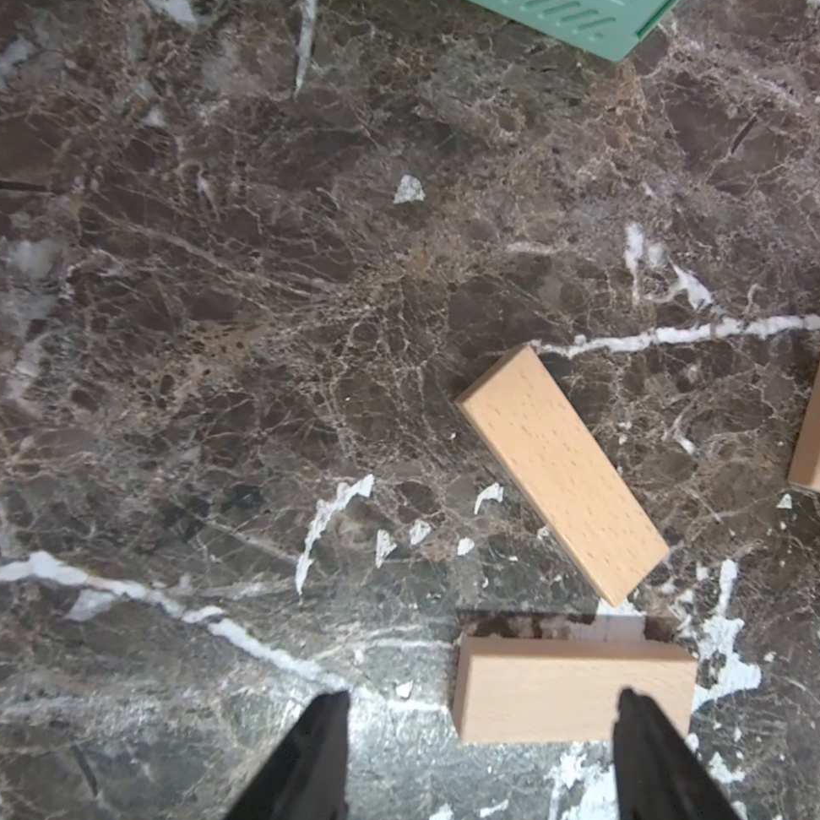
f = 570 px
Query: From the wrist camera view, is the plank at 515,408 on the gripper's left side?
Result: no
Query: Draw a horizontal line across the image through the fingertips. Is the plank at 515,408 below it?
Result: no
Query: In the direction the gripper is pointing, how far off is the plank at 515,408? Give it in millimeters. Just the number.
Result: 106
